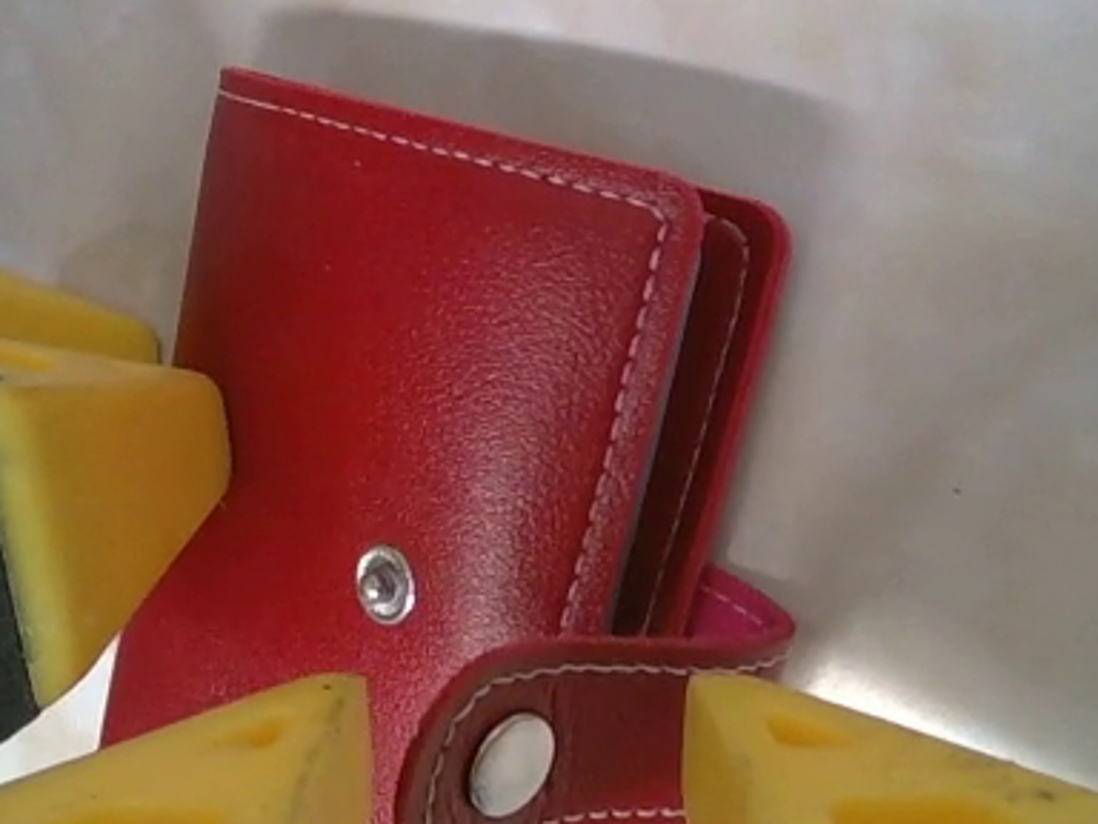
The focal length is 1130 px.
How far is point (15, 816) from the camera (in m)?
0.068
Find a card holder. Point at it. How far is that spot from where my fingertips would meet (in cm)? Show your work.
Where the fingertips would meet: at (528, 729), depth ≈ 9.3 cm
Card holder: at (478, 341), depth ≈ 12.1 cm
Ahead = object depth - fingertip depth = 12.1 - 9.3 = 2.8 cm
Right of the fingertips ≈ -0.5 cm
Down from the fingertips ≈ -3.1 cm
Distance = √(ahead² + right² + down²) = √(2.8² + (-0.5)² + (-3.1)²) = 4.2 cm
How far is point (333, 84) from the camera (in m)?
0.155
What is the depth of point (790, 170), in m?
0.123
